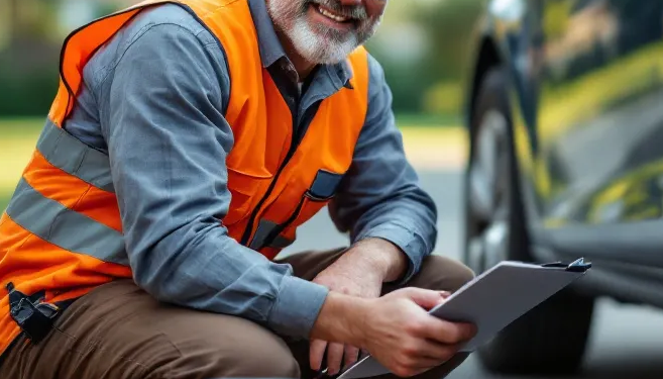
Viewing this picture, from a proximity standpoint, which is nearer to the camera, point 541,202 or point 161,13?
point 161,13

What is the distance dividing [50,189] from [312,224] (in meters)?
8.13

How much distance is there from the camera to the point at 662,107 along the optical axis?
3.42 m

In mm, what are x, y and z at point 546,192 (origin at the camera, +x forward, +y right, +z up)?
(4654, 582, -9)

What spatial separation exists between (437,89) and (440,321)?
30.6m

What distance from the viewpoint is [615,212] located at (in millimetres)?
3877

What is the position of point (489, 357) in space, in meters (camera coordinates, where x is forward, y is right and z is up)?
(5.36, 0.49, -0.52)

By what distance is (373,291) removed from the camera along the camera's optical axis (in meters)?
3.24

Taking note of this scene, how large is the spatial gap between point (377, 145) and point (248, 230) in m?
0.44

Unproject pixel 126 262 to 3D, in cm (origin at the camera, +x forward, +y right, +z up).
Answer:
(308, -36, -13)

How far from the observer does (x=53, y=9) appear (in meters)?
38.3

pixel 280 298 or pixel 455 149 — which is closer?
pixel 280 298

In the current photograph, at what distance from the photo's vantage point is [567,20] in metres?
4.32

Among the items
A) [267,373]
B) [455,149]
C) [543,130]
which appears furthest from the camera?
[455,149]

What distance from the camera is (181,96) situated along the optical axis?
2.92m

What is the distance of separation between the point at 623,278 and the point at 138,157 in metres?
1.47

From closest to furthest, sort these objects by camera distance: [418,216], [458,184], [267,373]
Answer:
1. [267,373]
2. [418,216]
3. [458,184]

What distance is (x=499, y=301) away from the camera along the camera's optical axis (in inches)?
107

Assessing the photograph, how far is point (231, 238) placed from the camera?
9.73ft

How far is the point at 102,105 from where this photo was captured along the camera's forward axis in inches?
120

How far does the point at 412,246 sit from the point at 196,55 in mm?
683

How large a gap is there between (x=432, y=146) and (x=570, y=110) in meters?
16.1

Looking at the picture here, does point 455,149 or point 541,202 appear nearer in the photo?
point 541,202
